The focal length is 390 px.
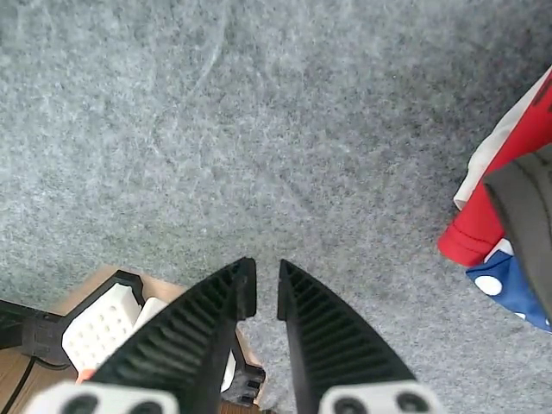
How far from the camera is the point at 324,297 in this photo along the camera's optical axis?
11.3 cm

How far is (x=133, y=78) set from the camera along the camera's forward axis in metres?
0.19

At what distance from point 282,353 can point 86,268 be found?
0.14 m

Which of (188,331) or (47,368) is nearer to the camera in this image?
(188,331)

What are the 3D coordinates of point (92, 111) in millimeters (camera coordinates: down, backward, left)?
(-48, -194, 96)

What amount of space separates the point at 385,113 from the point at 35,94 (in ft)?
0.56

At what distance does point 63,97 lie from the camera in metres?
0.19

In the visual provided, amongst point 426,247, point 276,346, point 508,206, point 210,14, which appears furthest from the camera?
point 276,346

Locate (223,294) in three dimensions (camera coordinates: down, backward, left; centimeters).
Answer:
(2.5, -11.4, 1.8)

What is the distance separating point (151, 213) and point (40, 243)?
0.240 ft

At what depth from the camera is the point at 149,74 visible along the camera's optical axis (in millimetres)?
185

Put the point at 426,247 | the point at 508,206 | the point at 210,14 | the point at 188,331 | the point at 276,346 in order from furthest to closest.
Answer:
the point at 276,346, the point at 426,247, the point at 210,14, the point at 508,206, the point at 188,331

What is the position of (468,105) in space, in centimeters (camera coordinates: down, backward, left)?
(-4.9, -18.7, -8.8)

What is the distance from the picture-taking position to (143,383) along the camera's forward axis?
79mm

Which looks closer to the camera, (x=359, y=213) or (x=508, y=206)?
(x=508, y=206)

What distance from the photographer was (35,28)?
0.18 meters

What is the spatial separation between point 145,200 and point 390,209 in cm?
13.5

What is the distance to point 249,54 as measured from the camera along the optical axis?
18.0cm

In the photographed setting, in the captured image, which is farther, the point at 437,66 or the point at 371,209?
the point at 371,209

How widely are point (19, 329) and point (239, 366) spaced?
0.15 m

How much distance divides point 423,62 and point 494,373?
0.22 meters

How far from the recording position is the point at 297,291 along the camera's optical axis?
0.12 meters

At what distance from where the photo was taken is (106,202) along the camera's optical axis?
21.7 centimetres
